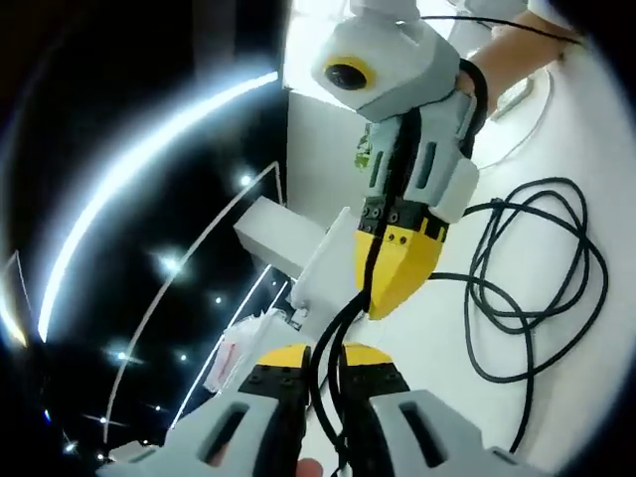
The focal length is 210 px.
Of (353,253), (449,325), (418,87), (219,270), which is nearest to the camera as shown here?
(418,87)

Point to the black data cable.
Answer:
[537, 288]

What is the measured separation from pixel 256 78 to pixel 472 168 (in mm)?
2609

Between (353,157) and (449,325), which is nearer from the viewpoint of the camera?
(449,325)

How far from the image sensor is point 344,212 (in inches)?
31.94

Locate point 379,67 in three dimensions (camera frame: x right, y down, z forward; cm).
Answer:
(2.6, -8.6, 7.4)

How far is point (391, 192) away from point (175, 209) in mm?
2771

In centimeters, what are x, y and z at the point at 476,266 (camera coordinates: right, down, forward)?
(18.0, 2.9, 20.1)

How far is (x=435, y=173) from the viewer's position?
0.267ft

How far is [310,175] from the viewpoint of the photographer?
363.8 cm

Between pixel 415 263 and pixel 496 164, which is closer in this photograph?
pixel 415 263

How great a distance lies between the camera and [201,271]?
10.148ft

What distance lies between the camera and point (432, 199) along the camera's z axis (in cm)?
8.2

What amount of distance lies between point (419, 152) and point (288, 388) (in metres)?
0.120

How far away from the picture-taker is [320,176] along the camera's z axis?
3519 millimetres

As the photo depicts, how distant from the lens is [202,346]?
12.337ft

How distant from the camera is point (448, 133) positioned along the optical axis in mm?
76

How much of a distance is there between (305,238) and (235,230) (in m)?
1.332

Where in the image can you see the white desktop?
[596, 179]
